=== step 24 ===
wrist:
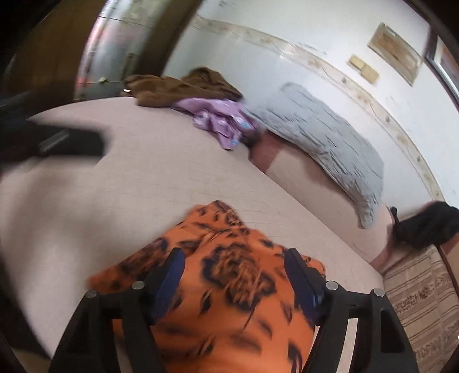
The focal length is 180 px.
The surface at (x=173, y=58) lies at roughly 818 millimetres from the camera.
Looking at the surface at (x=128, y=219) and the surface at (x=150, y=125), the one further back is the surface at (x=150, y=125).
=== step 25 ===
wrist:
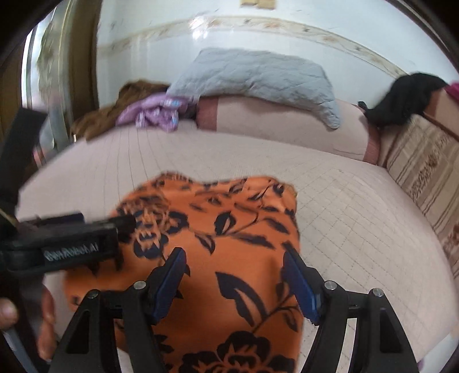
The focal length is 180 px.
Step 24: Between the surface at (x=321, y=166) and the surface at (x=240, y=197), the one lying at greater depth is the surface at (x=321, y=166).
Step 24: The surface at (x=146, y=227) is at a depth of 238 millimetres.
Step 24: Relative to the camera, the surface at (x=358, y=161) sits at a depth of 490 millimetres.
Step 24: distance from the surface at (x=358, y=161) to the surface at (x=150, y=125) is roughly 690 millimetres
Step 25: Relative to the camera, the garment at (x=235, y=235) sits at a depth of 164 millimetres.
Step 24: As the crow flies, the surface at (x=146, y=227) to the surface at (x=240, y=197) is 239 millimetres.
